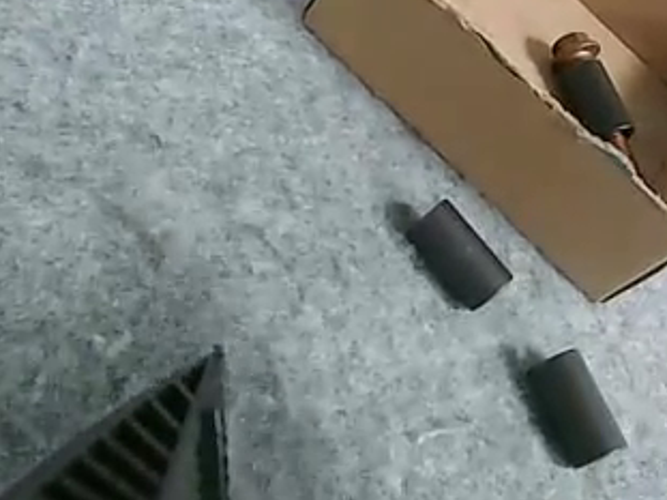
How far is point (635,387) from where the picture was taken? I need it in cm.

I'd say 33.8 centimetres.

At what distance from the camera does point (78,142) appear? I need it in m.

Maybe 0.271 metres.

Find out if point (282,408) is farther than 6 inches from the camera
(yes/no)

Yes

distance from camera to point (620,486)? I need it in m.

I'd estimate 0.311 metres.

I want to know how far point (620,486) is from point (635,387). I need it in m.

Around 0.041 metres.

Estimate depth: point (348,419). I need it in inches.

I'd estimate 10.6 inches.

